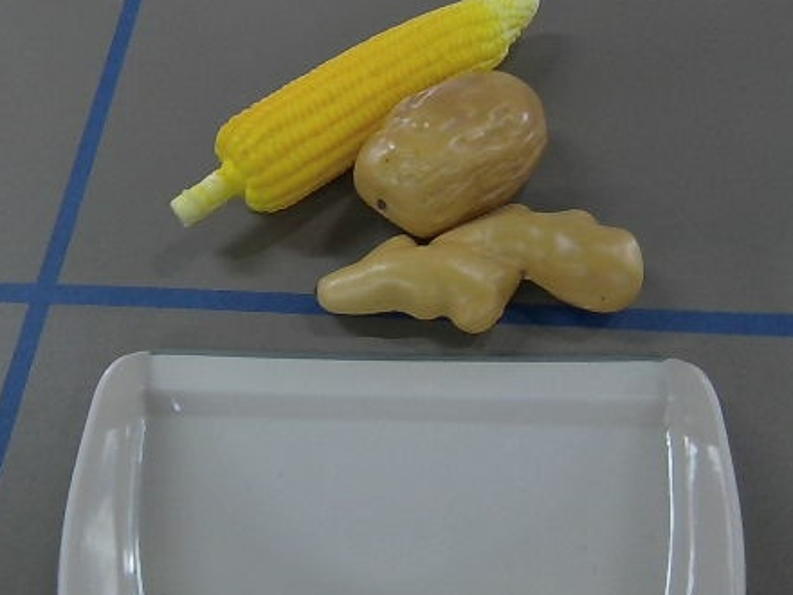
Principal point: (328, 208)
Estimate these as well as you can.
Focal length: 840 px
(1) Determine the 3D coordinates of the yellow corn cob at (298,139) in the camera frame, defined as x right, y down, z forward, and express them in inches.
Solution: -0.5, -1.2, 14.4
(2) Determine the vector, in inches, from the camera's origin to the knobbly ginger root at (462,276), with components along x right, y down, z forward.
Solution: 2.1, 1.1, 13.4
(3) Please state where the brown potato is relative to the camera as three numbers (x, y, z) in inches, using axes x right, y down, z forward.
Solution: 2.1, -1.0, 13.8
